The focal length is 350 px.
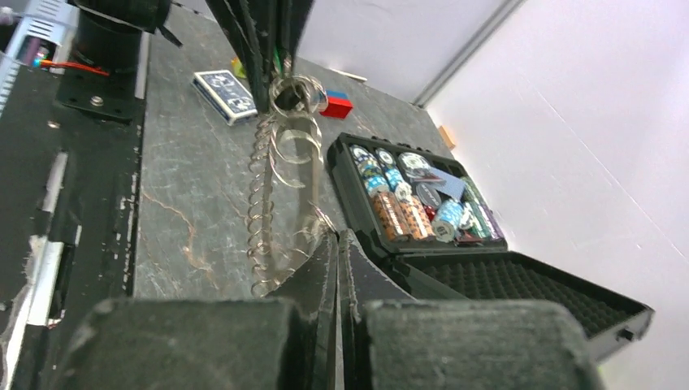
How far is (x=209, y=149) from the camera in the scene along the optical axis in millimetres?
448

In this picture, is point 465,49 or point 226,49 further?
point 465,49

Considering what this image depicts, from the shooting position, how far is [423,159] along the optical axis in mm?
623

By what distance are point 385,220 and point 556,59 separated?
601mm

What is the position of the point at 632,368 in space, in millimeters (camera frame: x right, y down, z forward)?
(490, 291, 590)

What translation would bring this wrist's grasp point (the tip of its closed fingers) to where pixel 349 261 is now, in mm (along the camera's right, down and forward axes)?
(4, 2, -45)

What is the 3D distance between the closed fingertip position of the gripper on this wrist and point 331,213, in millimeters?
356

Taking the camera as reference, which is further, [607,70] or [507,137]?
[507,137]

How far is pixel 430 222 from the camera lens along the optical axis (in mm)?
544

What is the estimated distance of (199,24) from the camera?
606 millimetres

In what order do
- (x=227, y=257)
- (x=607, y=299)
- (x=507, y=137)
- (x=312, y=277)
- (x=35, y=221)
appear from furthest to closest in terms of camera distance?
(x=507, y=137)
(x=607, y=299)
(x=227, y=257)
(x=35, y=221)
(x=312, y=277)

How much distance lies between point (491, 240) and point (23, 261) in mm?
599

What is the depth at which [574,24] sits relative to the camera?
0.740 metres

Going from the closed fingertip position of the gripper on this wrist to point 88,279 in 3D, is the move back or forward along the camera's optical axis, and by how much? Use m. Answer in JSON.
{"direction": "forward", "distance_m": 0.137}

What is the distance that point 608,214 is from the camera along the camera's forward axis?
64.6 centimetres

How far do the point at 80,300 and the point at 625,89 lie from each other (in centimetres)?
87.5

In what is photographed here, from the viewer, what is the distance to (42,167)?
0.315m

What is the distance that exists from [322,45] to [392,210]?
1.741 ft

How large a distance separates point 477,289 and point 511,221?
398 mm

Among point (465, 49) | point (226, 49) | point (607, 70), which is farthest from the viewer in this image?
point (465, 49)

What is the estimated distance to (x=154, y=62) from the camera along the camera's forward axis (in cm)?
48.8

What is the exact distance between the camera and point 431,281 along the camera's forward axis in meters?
0.383

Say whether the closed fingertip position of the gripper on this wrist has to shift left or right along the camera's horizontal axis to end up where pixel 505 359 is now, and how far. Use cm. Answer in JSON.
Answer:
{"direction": "right", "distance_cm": 1.6}

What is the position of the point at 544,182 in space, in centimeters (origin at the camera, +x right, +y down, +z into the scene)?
(43.2, -2.9, 74.7)

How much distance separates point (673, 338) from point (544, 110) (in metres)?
0.472

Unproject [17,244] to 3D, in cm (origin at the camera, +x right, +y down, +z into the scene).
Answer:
(-25.3, 3.7, 27.1)

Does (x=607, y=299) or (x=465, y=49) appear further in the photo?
(x=465, y=49)
